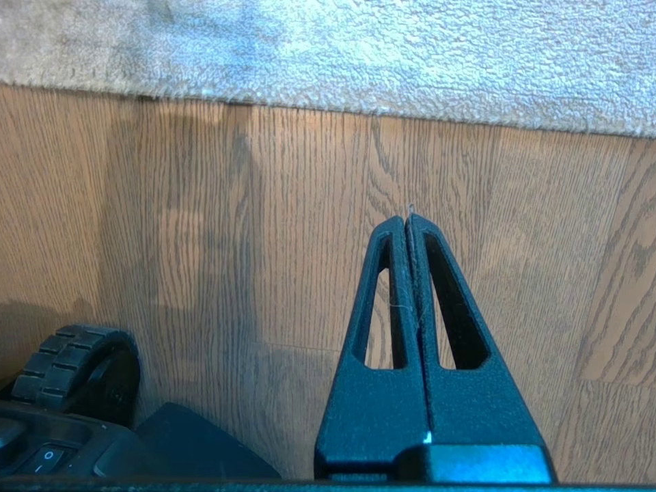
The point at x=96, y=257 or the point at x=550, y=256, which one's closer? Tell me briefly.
The point at x=550, y=256 is closest.

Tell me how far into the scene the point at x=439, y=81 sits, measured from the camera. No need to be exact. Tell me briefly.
I'd estimate 404 millimetres.

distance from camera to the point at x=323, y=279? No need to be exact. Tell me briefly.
About 493 millimetres.

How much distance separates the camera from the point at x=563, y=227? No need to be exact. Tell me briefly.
Approximately 424 millimetres.

